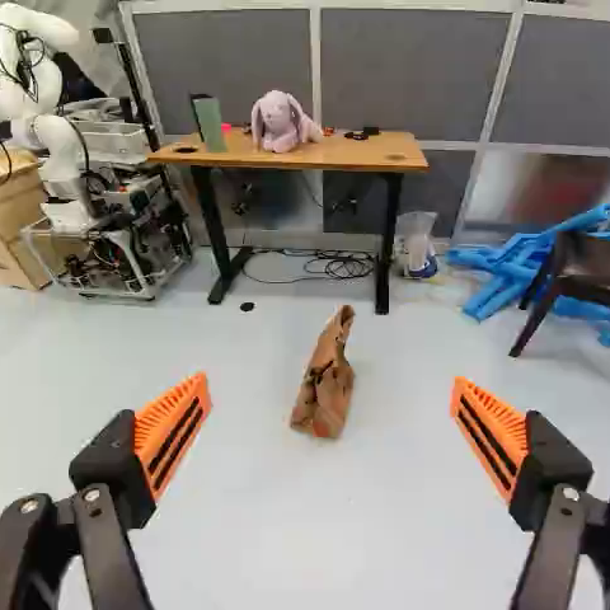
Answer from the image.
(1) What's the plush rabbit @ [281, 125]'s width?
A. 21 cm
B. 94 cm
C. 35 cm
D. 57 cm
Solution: A.
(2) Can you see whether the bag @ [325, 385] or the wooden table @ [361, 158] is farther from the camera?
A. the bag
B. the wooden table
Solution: B.
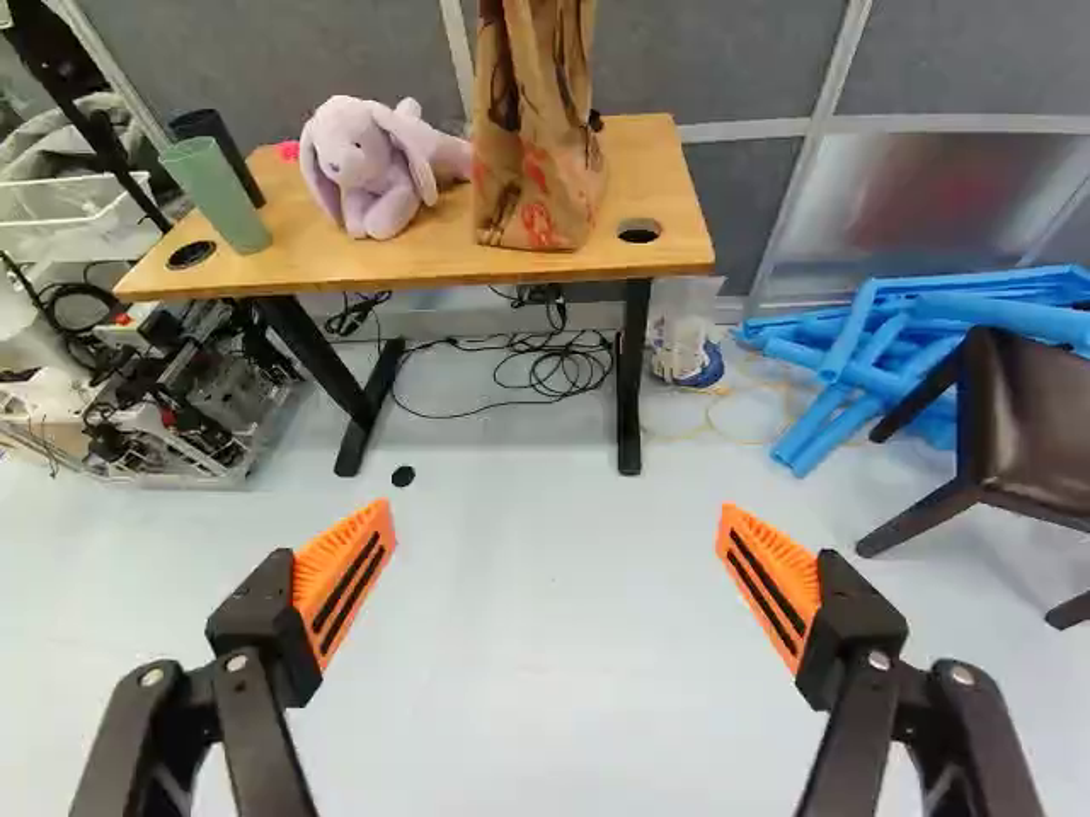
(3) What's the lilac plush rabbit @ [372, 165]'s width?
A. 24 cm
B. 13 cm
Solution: A.
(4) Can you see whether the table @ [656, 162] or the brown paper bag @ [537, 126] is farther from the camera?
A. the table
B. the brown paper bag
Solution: A.
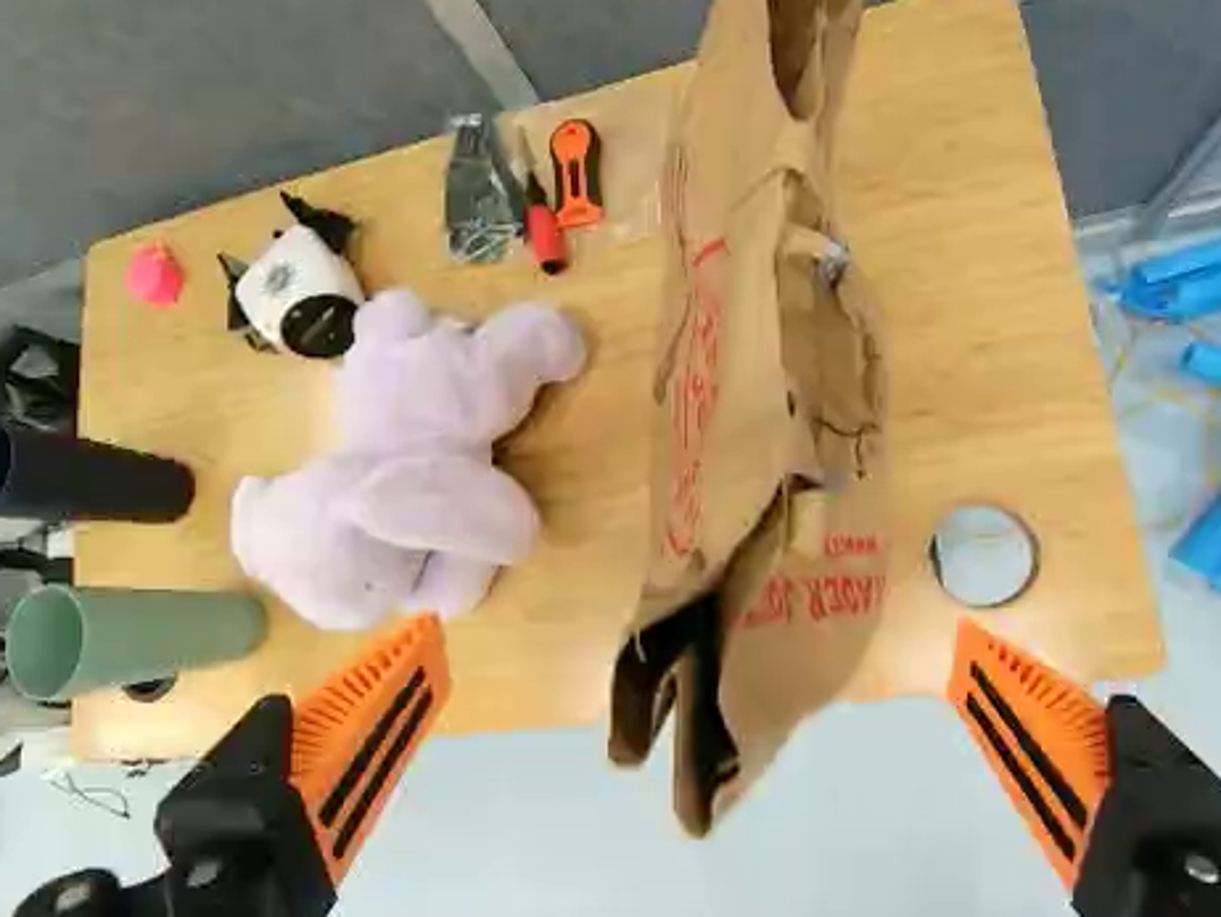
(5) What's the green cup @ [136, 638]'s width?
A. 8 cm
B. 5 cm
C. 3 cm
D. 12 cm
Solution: A.
